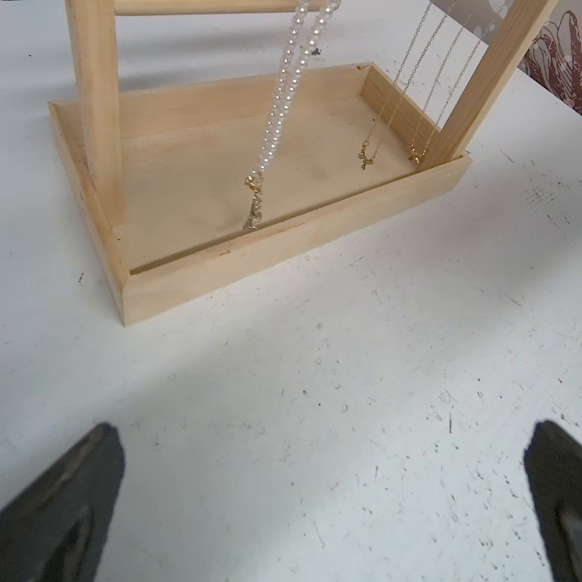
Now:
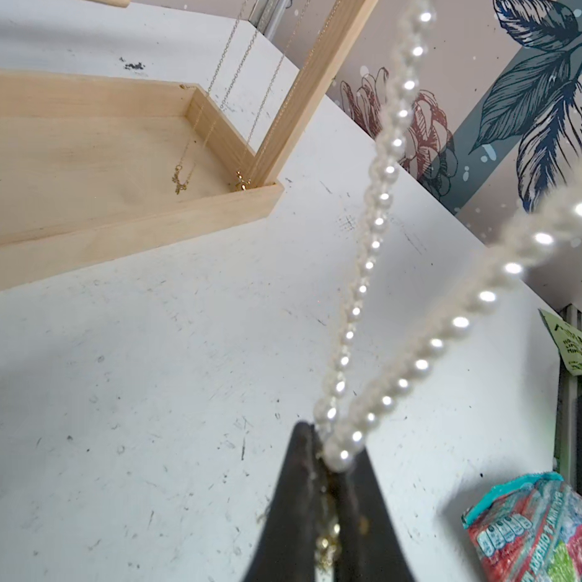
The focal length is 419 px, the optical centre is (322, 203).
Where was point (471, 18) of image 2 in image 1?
out of view
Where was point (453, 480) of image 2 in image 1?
out of view
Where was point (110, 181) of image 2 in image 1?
[307, 165]
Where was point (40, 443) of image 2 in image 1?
[284, 394]
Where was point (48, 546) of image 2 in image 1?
[300, 480]
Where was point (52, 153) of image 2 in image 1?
[260, 143]
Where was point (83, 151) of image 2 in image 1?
[282, 139]
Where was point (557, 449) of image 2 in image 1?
out of view
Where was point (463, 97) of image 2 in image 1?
out of view
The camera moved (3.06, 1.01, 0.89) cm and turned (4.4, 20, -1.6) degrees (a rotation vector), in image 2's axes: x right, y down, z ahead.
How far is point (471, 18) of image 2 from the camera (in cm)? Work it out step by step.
Same point in image 1: out of view, so can't triangulate
Depth by eye ≈ 63.0 cm
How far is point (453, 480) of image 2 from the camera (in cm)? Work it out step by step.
Same point in image 1: out of view, so can't triangulate
Depth by eye ≈ 31.2 cm
